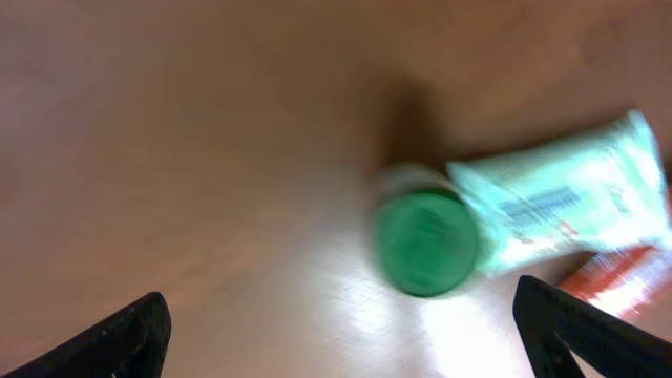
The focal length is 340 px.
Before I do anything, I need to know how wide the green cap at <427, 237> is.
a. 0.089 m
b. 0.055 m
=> b. 0.055 m
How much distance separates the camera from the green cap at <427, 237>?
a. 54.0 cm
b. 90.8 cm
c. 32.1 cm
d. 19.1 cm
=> d. 19.1 cm
